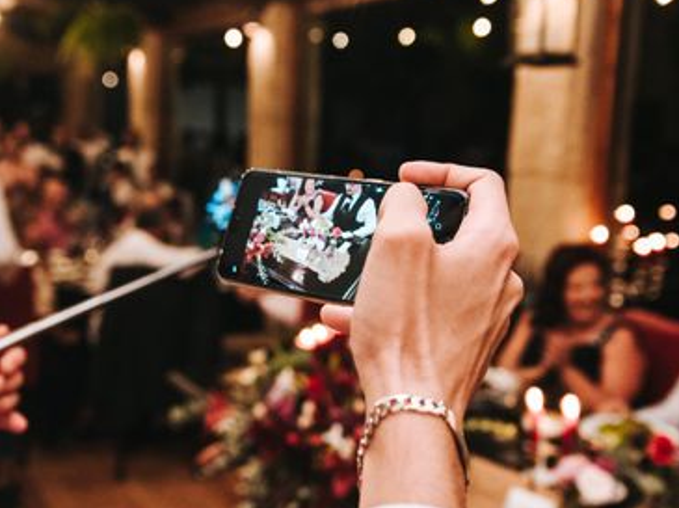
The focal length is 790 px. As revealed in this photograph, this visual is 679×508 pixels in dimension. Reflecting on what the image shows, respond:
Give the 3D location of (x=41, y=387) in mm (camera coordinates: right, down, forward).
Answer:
(-1701, 764, 4510)

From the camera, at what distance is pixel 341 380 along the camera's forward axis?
2.02 m

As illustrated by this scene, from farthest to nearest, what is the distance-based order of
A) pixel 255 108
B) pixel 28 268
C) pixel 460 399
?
pixel 255 108, pixel 28 268, pixel 460 399

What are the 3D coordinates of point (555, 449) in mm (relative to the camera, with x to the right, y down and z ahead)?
(572, 517, 2122)

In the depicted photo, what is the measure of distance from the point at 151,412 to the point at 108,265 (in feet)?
2.67

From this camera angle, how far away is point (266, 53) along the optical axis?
269 inches

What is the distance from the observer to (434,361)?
66 centimetres

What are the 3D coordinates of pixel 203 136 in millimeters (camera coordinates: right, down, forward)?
(-1684, -1454, 9770)

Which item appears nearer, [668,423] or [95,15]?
[668,423]

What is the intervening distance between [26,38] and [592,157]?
10843 millimetres

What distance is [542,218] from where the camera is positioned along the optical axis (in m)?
4.14

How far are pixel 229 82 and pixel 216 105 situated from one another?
0.45 meters

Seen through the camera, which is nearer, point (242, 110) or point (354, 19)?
point (354, 19)

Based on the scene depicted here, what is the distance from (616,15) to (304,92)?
3.36 metres

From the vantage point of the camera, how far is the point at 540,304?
339cm

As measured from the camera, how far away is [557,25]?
9.98 feet

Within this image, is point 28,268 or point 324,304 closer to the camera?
point 324,304

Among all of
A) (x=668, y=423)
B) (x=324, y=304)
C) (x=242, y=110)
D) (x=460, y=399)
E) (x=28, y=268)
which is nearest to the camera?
(x=460, y=399)

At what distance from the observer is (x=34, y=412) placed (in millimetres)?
4469

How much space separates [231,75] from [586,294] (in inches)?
258

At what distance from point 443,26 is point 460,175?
4.88 meters

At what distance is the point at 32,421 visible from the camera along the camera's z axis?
445 cm

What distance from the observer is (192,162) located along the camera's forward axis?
31.3 ft
